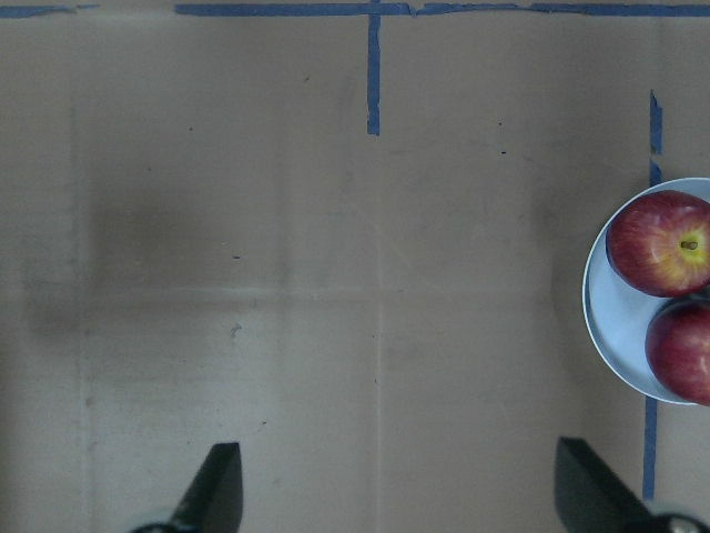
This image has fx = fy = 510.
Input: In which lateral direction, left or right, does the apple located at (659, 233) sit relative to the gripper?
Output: right
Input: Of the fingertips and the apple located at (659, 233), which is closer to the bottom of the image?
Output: the fingertips
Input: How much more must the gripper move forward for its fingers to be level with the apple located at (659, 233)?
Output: 20.3 cm
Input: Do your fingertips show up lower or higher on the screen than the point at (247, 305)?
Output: lower
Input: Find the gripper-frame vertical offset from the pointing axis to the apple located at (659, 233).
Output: up by 6.3 cm
